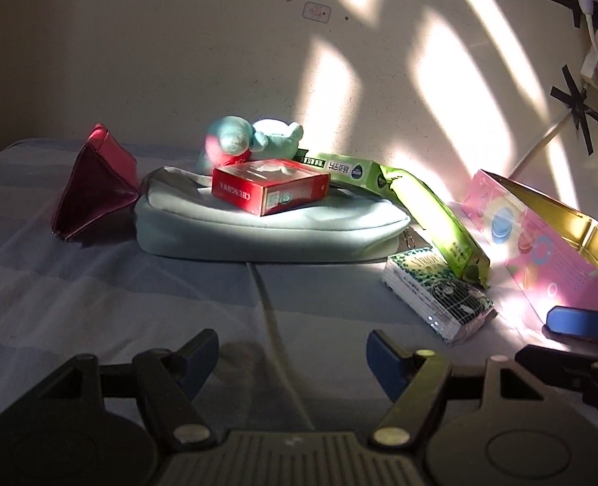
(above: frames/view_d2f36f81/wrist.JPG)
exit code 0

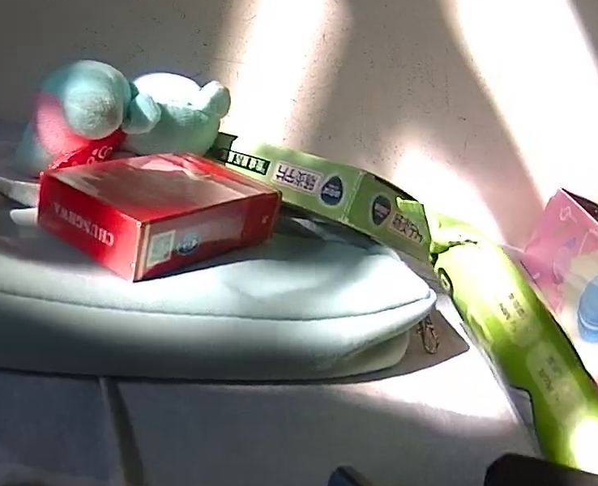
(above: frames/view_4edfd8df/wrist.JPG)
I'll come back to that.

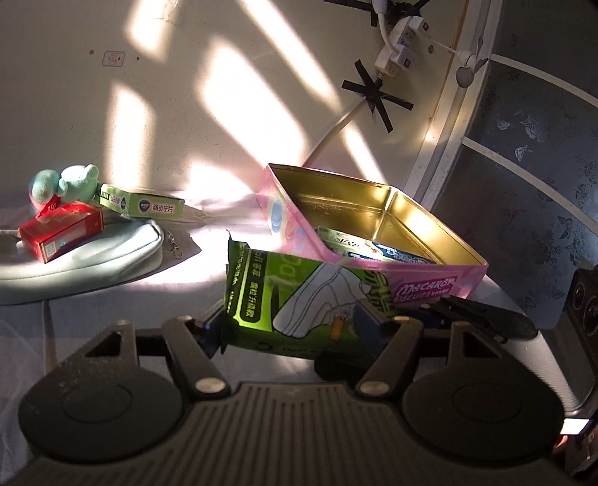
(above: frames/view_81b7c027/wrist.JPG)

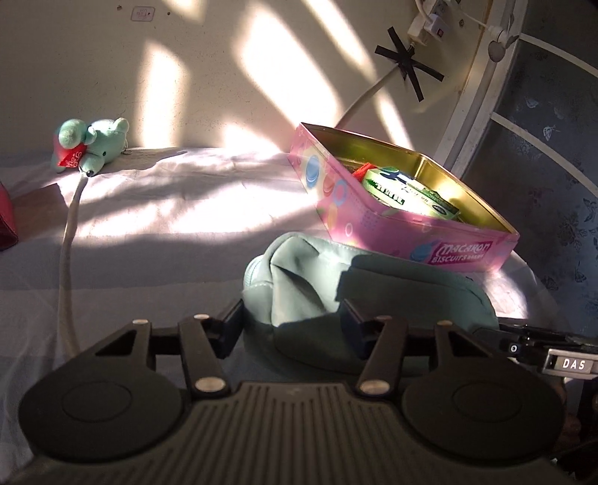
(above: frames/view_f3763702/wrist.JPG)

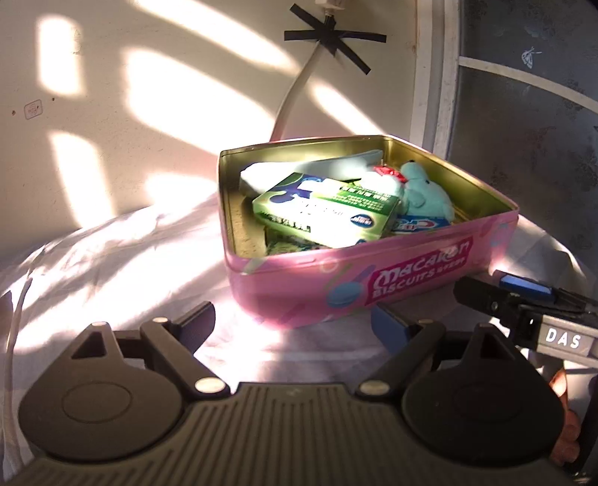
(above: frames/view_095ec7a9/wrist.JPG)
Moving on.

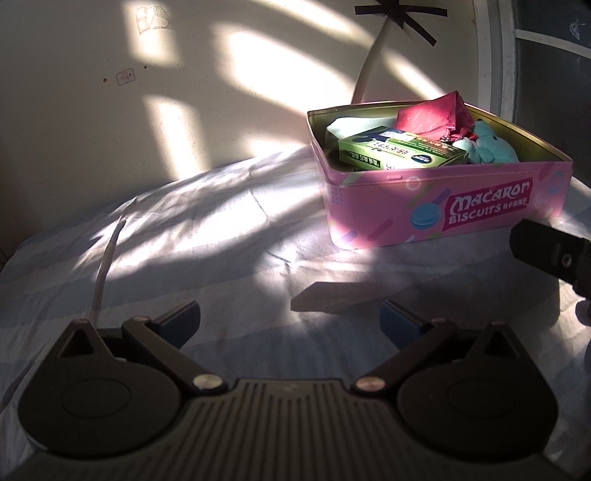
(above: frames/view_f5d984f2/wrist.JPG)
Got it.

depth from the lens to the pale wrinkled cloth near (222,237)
Around 11.4 in.

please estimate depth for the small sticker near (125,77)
Around 13.7 in.

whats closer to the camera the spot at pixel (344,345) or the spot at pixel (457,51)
The spot at pixel (344,345).

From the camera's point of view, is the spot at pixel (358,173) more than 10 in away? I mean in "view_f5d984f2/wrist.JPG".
No.

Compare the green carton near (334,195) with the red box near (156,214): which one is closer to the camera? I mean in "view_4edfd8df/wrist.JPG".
The red box.

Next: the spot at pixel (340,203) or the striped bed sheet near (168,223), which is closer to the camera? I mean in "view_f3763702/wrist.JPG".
The striped bed sheet near (168,223).

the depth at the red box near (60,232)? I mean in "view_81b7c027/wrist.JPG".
Around 7.8 in.

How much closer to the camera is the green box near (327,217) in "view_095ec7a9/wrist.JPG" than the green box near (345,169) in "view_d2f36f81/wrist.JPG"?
3.1 in.

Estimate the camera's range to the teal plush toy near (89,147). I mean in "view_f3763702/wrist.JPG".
Around 10.3 in.

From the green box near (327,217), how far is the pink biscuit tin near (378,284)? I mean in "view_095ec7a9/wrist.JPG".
Around 2.8 in.

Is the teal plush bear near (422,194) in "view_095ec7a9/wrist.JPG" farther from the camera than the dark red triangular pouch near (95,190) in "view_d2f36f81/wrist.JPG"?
Yes.

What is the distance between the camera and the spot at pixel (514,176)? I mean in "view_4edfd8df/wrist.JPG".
Around 19.5 in.

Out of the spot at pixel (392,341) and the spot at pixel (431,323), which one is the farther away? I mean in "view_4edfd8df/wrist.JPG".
The spot at pixel (431,323).

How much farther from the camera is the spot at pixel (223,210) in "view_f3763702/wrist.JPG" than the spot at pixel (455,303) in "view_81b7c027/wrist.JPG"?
4.1 in.

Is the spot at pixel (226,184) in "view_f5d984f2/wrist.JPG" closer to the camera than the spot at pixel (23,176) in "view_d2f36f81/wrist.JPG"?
No.

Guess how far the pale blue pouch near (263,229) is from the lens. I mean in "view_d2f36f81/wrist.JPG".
Around 8.7 in.

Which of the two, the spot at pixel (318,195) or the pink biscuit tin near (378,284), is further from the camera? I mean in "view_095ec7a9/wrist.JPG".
The spot at pixel (318,195).

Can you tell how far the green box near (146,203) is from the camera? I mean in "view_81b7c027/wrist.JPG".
Around 11.0 in.

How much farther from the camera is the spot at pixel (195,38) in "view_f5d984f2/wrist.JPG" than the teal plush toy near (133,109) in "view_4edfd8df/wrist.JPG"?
2.2 in.

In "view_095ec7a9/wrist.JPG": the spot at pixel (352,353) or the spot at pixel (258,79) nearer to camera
The spot at pixel (352,353).

